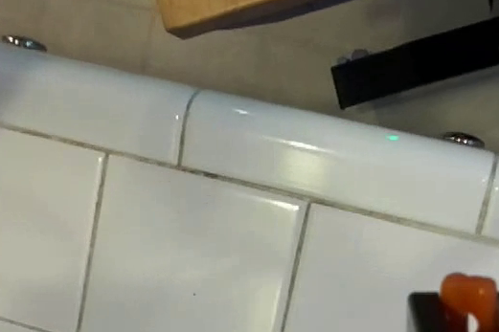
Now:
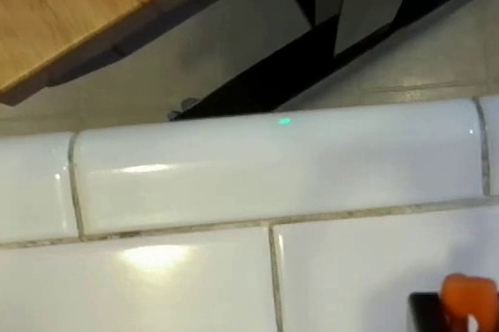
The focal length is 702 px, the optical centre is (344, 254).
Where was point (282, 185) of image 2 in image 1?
[327, 175]
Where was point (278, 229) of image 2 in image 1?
[314, 206]
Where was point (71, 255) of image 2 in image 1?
[167, 177]
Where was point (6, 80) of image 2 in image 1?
[181, 21]
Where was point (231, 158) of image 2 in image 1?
[298, 144]
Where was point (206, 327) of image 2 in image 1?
[242, 259]
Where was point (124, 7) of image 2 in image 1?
out of view
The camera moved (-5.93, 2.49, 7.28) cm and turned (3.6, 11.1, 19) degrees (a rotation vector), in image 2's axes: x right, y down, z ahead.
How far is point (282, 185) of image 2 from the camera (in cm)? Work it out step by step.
Match in image 1: (327, 175)
Lens distortion: small
Corrected for the turn = (327, 175) rotated by (-3.6, -11.1, -19) degrees = (173, 250)
Shift in x = 173 - 282 = -109 px
Pixels from centre = 173 - 344 = -171 px
Depth = (focal length · move right - pixels from centre · move ahead) / shift = (702 · (-5.93) - (-171) · 7.28) / (-109) = (-4162.86 - (-1244.88)) / (-109) = -2917.98 / (-109) = 26.8 cm
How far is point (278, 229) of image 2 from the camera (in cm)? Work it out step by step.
Match in image 1: (314, 206)
Lens distortion: small
Corrected for the turn = (314, 206) rotated by (-3.6, -11.1, -19) degrees = (170, 284)
Shift in x = 170 - 278 = -108 px
Pixels from centre = 170 - 344 = -174 px
Depth = (focal length · move right - pixels from centre · move ahead) / shift = (702 · (-5.93) - (-174) · 7.28) / (-108) = (-4162.86 - (-1266.72)) / (-108) = -2896.14 / (-108) = 26.8 cm
